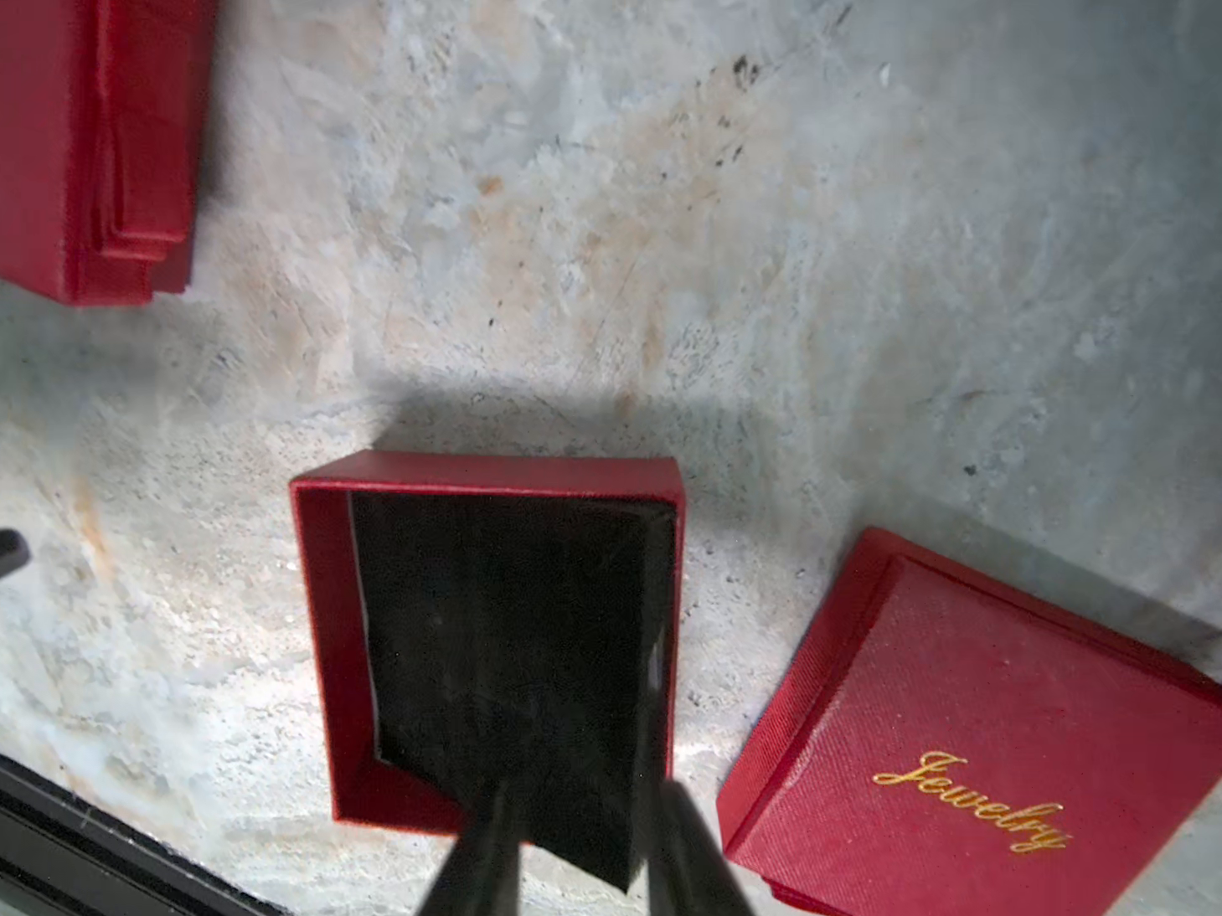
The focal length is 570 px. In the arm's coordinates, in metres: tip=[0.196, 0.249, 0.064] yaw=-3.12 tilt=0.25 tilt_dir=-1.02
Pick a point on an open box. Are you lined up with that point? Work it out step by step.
Open box: at (325, 654)
Spot straight below the gripper: (602, 634)
Error right in the image ≈ -0.063 m
Error up in the image ≈ 0.005 m (measured parallel to the ground, though from here the point appears below the landing spot)
Image right, in the arm's axes = (cos(yaw), sin(yaw)) = (cos(-3.12), sin(-3.12)) = (-1.000, -0.022)
Image up, in the arm's axes = (-sin(yaw), cos(yaw)) = (0.022, -1.000)
Move = error right × image right + error up × image up = -0.063 × (-1.000, -0.022) + 0.005 × (0.022, -1.000) = (0.063, -0.004) m
Goal = tip + move = (0.196, 0.249) + (0.063, -0.004) = (0.259, 0.245) m
Length of the move = √(0.063² + (-0.004)²) = 0.063 m
Lined up (within 0.02 m)? 0.063 ≥ 0.02, so no
